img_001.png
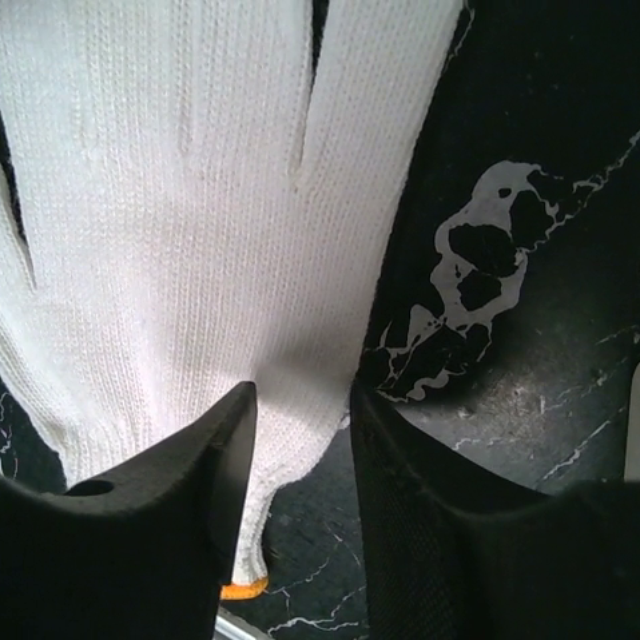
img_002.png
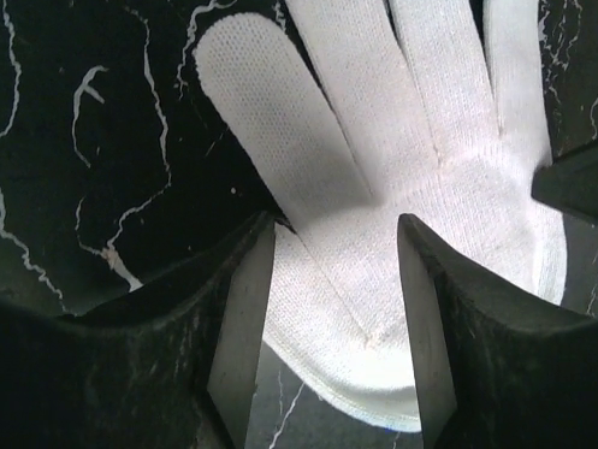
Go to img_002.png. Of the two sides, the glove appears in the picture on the right.
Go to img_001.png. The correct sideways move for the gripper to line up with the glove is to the left.
